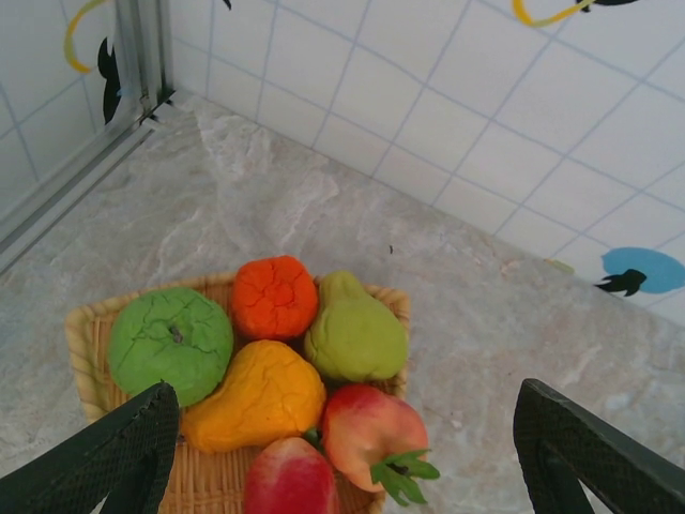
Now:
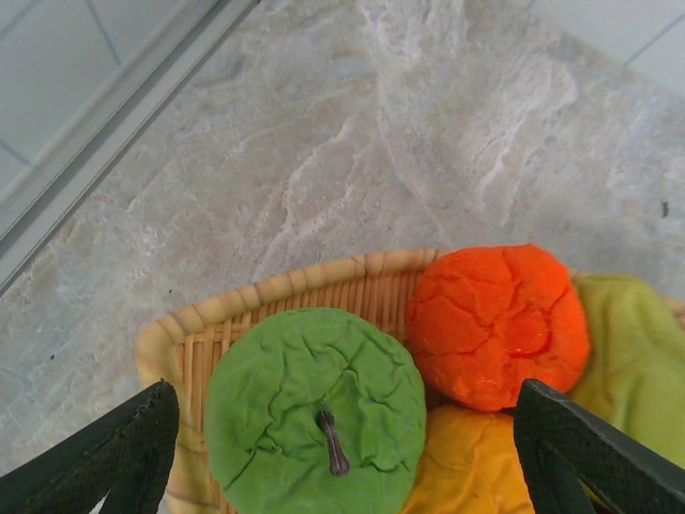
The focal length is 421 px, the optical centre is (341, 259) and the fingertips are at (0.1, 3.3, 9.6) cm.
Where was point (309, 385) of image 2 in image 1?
[164, 311]
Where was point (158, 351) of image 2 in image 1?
[79, 323]
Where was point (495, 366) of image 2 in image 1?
[266, 310]
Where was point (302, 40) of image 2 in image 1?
[169, 165]
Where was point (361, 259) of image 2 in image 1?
[202, 277]
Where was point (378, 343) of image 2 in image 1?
[202, 299]
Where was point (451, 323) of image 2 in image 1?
[243, 292]
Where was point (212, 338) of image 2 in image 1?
[111, 320]
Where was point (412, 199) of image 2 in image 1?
[239, 251]
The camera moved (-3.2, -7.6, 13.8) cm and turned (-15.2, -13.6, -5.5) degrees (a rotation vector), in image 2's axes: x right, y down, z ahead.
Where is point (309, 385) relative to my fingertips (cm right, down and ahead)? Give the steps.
Same point in image 1: (164, 311)
Lens distortion: small
Corrected for the turn = (164, 311) rotated by (15.2, 13.6, 5.5) degrees = (274, 187)
Shift in y = 187 − 385 = -198 px
Pixels from centre = 187 − 259 = -72 px
Depth = (focal length × move down − pixels from centre × move ahead) / shift = (421 × (-7.6) − (-72) × 13.8) / (-198) = (-3199.6 − (-993.6)) / (-198) = -2206 / (-198) = 11.1 cm
Right of the camera = (x − centre x) × depth / focal length = (309 − 341) × 11.1 / 421 = -0.8 cm
Down from the camera = (y − centre y) × depth / focal length = (385 − 259) × 11.1 / 421 = 3.3 cm
Offset = (right, down, depth) − fingertips = (-0.8, 3.3, 11.1) − (0.1, 3.3, 9.6) = (-0.9, 0.0, 1.5) cm
Between the fingers? maybe
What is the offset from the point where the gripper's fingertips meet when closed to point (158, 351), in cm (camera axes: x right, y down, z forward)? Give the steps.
Same point in image 1: (79, 323)
Lens distortion: small
Corrected for the turn = (79, 323) rotated by (15.2, 13.6, 5.5) degrees = (202, 191)
Shift in y = 191 − 351 = -160 px
Pixels from centre = 191 − 259 = -68 px
Depth = (focal length × move down − pixels from centre × move ahead) / shift = (421 × (-7.6) − (-68) × 13.8) / (-160) = (-3199.6 − (-938.4)) / (-160) = -2261.2 / (-160) = 14.1 cm
Right of the camera = (x − centre x) × depth / focal length = (158 − 341) × 14.1 / 421 = -6.1 cm
Down from the camera = (y − centre y) × depth / focal length = (351 − 259) × 14.1 / 421 = 3.1 cm
Offset = (right, down, depth) − fingertips = (-6.1, 3.1, 14.1) − (0.1, 3.3, 9.6) = (-6.2, -0.2, 4.5) cm
Between the fingers? no
